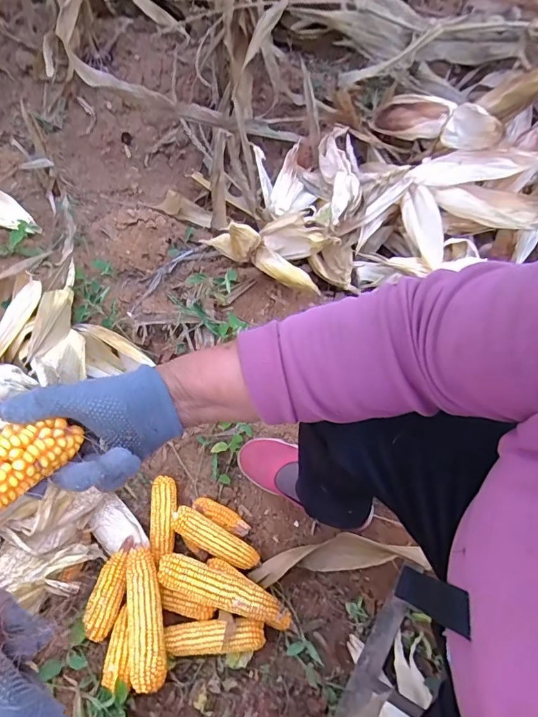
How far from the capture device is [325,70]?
1.343 meters

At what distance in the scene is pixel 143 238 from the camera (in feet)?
3.206

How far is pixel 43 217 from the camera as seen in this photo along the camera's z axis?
1000 mm

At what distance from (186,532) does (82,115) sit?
1.325 meters

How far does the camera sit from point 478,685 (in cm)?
29.2

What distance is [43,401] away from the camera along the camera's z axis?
0.290 meters

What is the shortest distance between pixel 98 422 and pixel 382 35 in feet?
3.679

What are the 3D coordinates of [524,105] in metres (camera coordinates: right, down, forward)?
(0.478, -0.474, 0.900)

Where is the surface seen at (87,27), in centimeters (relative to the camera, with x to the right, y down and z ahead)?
(-58.6, -106.1, 143.7)

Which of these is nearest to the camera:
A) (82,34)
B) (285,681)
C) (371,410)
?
(371,410)

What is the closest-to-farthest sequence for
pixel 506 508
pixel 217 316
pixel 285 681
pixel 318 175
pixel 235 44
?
pixel 506 508
pixel 285 681
pixel 217 316
pixel 318 175
pixel 235 44

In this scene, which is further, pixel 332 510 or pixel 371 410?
pixel 332 510

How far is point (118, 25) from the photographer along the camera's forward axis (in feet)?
4.973

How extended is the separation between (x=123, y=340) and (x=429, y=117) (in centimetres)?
80.3

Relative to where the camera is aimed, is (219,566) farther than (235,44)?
No

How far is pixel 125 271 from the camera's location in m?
0.914

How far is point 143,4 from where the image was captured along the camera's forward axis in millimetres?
1547

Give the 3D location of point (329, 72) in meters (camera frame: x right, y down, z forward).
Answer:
(0.171, -0.827, 1.345)

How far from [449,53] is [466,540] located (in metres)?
1.206

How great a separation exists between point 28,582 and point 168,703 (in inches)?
10.53

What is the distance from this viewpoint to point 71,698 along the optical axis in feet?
1.830

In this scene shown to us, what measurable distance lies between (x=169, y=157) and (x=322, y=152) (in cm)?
51.8

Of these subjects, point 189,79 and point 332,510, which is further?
point 189,79
